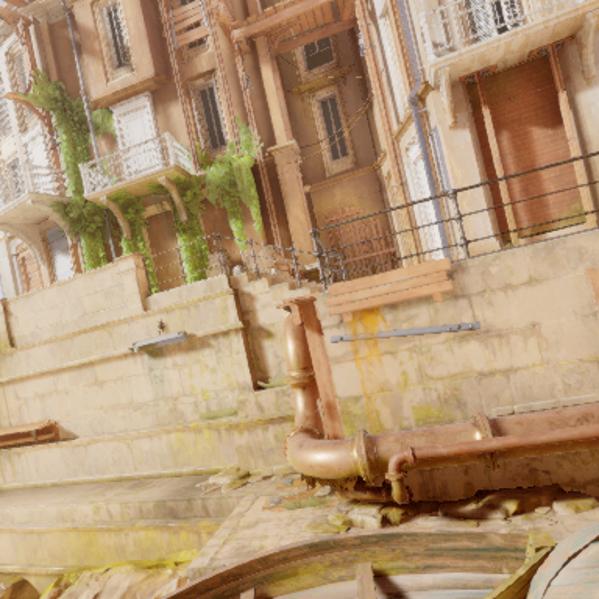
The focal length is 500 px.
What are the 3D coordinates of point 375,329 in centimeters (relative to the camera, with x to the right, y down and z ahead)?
(104, 46, 733)

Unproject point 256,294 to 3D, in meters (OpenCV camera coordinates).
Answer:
(-1.05, -0.10, 11.59)

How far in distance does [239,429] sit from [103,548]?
4078mm

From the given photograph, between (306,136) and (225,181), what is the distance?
12.8 feet

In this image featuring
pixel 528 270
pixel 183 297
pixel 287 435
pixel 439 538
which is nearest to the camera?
pixel 439 538

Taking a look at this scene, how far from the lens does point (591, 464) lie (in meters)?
6.82

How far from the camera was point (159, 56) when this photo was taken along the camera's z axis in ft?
60.6

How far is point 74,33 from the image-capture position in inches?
763

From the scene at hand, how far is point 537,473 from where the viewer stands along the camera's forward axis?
6.92 meters

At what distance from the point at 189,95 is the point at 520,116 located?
1132 centimetres

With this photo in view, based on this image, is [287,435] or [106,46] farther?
[106,46]

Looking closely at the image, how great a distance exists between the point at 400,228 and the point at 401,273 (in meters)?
10.9

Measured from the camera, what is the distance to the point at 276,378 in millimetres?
11355

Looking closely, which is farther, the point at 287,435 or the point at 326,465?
the point at 287,435

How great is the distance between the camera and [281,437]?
10368 millimetres

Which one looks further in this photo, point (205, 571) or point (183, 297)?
point (183, 297)

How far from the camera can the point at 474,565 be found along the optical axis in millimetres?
5431

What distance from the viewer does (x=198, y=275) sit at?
17.6 meters

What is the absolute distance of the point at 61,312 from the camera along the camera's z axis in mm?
13491

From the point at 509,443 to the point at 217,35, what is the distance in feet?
57.1

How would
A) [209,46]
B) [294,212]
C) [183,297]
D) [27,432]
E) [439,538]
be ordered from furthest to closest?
[209,46] > [294,212] > [27,432] > [183,297] > [439,538]

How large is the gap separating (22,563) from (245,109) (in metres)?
15.7

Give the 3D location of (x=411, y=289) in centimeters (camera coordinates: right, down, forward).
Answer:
(150, -12, 721)
